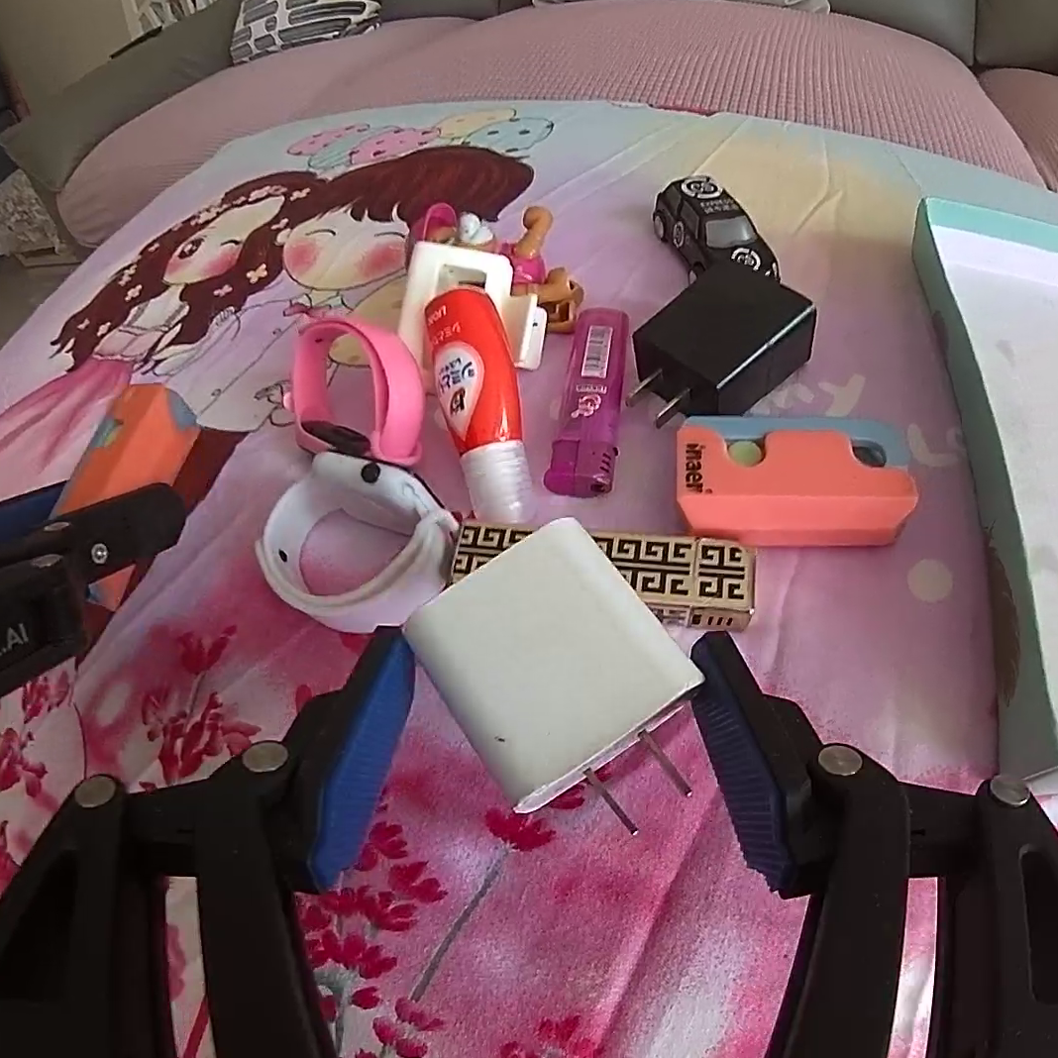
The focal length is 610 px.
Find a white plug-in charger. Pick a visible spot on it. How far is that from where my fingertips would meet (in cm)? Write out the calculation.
Where the fingertips would meet: at (550, 649), depth ≈ 12.9 cm
White plug-in charger: at (542, 650), depth ≈ 10.3 cm
Forward = object depth − fingertip depth = 10.3 − 12.9 = -2.6 cm
Right of the fingertips ≈ -0.2 cm
Down from the fingertips ≈ -0.7 cm
Distance = √(forward² + right² + down²) = √((-2.6)² + (-0.2)² + (-0.7)²) = 2.7 cm
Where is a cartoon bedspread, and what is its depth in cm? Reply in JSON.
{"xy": [481, 936], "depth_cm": 11.0}
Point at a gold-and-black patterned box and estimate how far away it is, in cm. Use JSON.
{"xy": [690, 579], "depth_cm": 14.6}
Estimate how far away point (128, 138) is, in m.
0.78
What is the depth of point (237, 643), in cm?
16.7
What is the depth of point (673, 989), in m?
0.10
